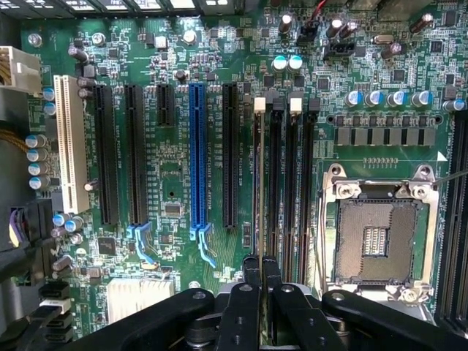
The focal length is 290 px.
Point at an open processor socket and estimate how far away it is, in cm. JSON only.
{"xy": [376, 237], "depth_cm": 18.9}
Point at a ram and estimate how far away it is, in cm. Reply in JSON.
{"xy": [256, 183], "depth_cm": 18.8}
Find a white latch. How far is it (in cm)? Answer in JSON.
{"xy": [259, 104], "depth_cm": 16.4}
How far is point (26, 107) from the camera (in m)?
0.188
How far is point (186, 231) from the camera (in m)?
0.196
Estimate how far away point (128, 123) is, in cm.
18.2
